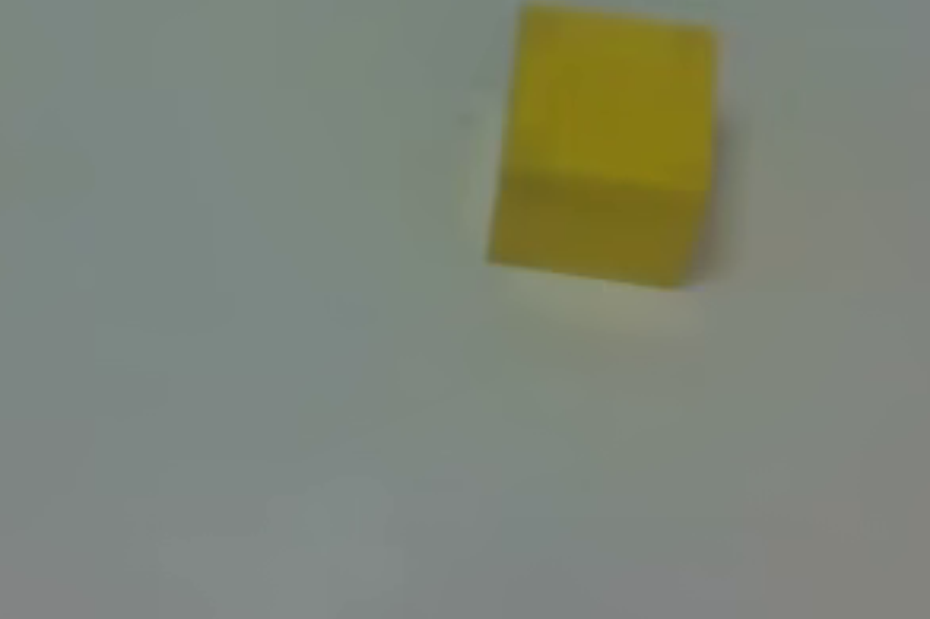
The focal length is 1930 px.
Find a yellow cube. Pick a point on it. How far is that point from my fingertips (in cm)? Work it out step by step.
Where the fingertips would meet: at (345, 522), depth: about 12.0 cm
Yellow cube: at (604, 182), depth: about 37.7 cm
Ahead = object depth - fingertip depth = 37.7 - 12.0 = 25.7 cm
Right of the fingertips: about 5.6 cm
Down from the fingertips: about -0.2 cm
Total distance = sqrt(ahead^2 + right^2 + down^2) = sqrt(25.7^2 + 5.6^2 + (-0.2)^2) = 26.3 cm
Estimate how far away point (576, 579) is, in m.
0.360
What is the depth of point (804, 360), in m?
0.389
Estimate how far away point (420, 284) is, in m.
0.398
